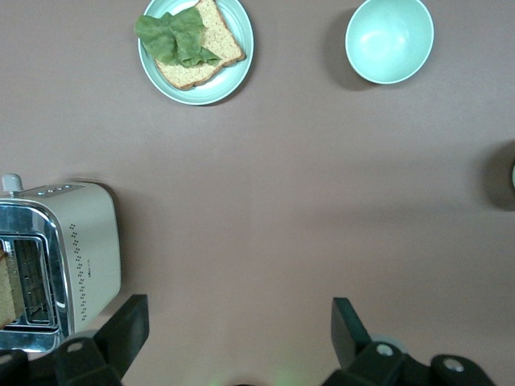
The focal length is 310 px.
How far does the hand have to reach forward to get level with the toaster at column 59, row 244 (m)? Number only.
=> 0.287
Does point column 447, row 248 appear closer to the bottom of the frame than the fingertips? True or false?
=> false
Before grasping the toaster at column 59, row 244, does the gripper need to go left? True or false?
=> true
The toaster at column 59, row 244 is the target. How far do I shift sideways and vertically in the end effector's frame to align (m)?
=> 0.284 to the left, 0.034 down
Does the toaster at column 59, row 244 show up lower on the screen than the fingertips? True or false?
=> false
